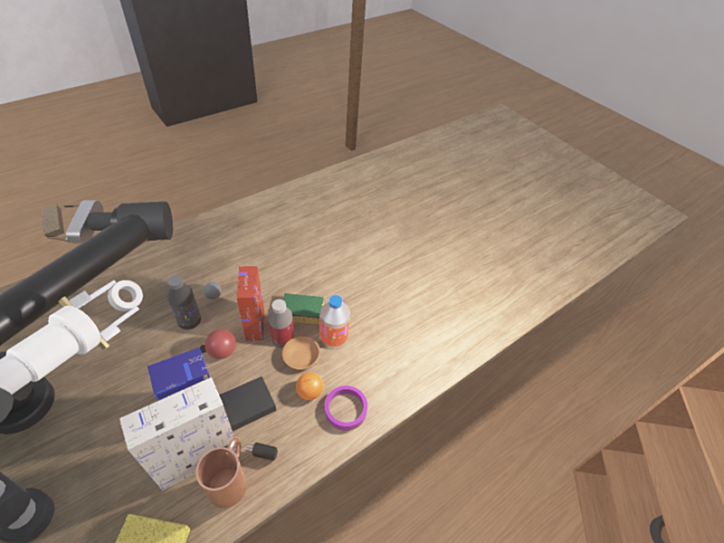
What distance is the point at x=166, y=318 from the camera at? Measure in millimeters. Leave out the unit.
1134
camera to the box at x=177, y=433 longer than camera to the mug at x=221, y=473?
No.
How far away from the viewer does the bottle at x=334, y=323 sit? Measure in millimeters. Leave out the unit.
1027
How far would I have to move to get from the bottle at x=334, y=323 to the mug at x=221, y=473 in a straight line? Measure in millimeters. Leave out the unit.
375
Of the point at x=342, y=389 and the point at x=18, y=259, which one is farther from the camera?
point at x=18, y=259
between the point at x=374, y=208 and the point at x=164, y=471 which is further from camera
point at x=374, y=208
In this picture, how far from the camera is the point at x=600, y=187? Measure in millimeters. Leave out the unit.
1619
